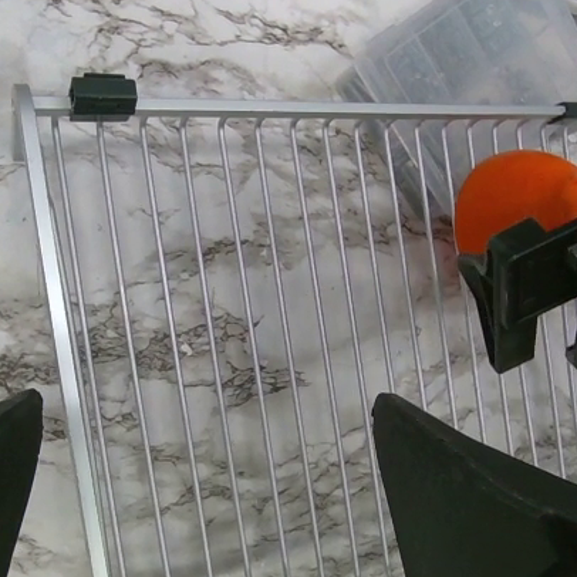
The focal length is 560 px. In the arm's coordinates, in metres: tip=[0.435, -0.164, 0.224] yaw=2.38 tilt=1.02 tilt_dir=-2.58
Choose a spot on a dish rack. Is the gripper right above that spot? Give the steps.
Dish rack: pixel (64, 371)
Where the gripper would land: (94, 397)
Gap right in the image ≈ -0.027 m
Gap up in the image ≈ 0.012 m
Image right, in the arm's axes = (cos(yaw), sin(yaw)) = (cos(2.38), sin(2.38)) = (-0.724, 0.690)
Image up, in the arm's axes = (-sin(yaw), cos(yaw)) = (-0.690, -0.724)
Move = gap right × image right + gap up × image up = -0.027 × (-0.724, 0.690) + 0.012 × (-0.690, -0.724) = (0.011, -0.027) m
New position = tip + move = (0.435, -0.164) + (0.011, -0.027) = (0.446, -0.191) m
Length of the move = √(0.011² + (-0.027)²) = 0.029 m
Lined up (within 0.02 m)? 0.029 ≥ 0.02, so no
